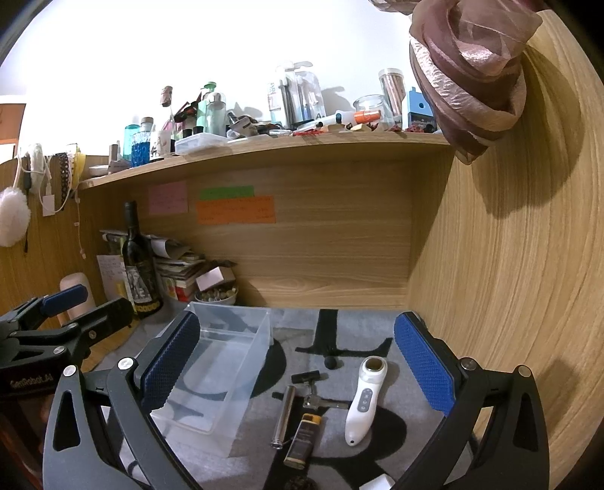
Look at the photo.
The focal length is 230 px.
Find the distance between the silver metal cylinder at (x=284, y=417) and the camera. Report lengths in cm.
23.9
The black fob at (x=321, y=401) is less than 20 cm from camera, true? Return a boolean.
false
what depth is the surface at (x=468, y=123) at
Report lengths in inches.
4.3
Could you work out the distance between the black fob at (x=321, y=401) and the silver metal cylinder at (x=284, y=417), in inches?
2.3
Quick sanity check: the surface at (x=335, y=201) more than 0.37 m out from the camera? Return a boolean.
true
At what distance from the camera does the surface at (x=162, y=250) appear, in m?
0.474
